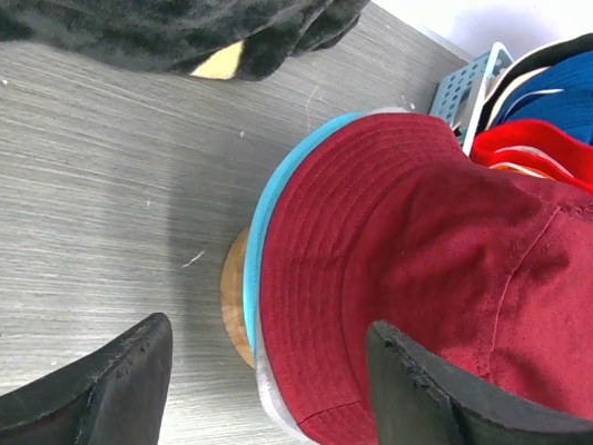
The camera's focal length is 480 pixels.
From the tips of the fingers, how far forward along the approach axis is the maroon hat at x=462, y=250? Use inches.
Approximately 2.8 in.
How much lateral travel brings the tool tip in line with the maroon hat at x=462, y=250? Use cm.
Right 9.2 cm.
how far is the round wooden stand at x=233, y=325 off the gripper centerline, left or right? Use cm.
Left 3.0 cm.
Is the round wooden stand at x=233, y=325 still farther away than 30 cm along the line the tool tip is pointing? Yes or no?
No.
